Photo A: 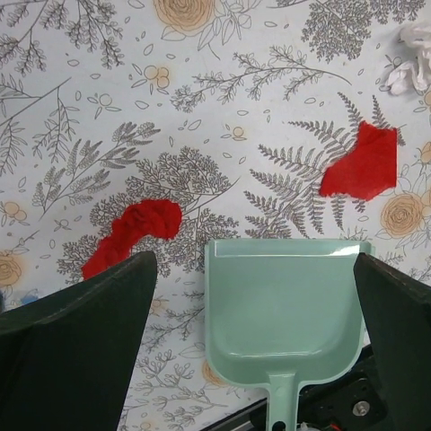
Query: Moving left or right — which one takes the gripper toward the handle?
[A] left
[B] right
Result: B
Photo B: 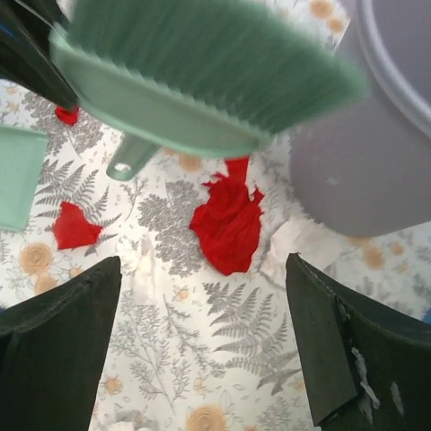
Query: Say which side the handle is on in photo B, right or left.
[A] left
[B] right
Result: A
